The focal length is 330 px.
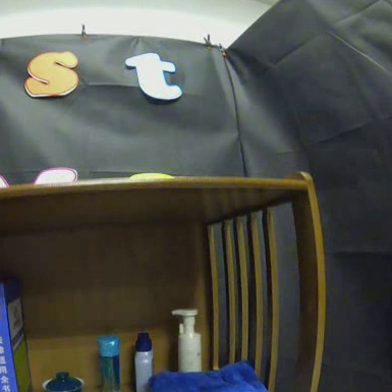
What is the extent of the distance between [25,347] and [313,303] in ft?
1.65

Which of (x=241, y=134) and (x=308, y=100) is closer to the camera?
(x=308, y=100)

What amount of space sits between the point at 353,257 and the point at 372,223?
4.92 inches

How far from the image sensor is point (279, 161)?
120.1 cm

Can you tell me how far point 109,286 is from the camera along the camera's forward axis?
24.05 inches

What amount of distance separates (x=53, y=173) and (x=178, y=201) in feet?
2.25

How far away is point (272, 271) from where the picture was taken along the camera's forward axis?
1.518 ft

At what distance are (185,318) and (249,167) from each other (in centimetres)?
80.2

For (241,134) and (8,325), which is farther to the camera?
(241,134)

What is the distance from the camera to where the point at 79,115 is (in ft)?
3.52

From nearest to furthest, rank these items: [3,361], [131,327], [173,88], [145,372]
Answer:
1. [3,361]
2. [145,372]
3. [131,327]
4. [173,88]

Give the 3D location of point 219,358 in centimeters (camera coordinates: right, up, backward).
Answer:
(6.6, -36.9, -61.1)

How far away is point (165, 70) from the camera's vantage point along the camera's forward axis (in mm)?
1279

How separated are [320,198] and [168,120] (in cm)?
59.2

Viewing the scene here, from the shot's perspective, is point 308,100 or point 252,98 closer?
point 308,100

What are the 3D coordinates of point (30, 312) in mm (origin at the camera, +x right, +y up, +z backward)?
(-312, -248, -539)

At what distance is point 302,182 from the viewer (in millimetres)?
408

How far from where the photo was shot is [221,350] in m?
0.62

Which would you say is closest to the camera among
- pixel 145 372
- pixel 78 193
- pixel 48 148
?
pixel 78 193

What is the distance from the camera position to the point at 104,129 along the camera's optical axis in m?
1.09

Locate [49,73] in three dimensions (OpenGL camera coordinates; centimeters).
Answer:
(-49.0, 56.4, -110.0)

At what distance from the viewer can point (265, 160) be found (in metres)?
1.23

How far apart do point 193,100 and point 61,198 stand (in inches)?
40.78
